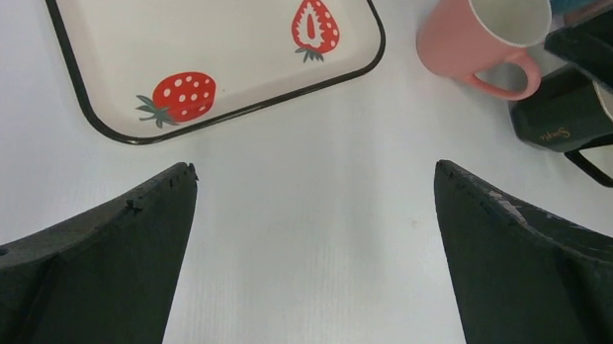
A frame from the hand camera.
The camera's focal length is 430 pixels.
Prompt: If the goal is clearance from the strawberry tray seen at (215, 16), is the correct sideways move for the gripper right or left?
Response: Right.

Prompt: Looking at this image, would you say the dark mug seen at (572, 120) sits more than 6.9 inches from the gripper's fingertips in a direct line? Answer yes or no.
Response: Yes.

Prompt: Does forward motion of 4.5 inches put the gripper's fingertips on the far side of the point level with the strawberry tray seen at (215, 16)? Answer yes or no.
Response: No.

Prompt: To put the strawberry tray seen at (215, 16) at the dark mug seen at (572, 120), which way in the frame must it move? Answer with up or down.
Response: Down.

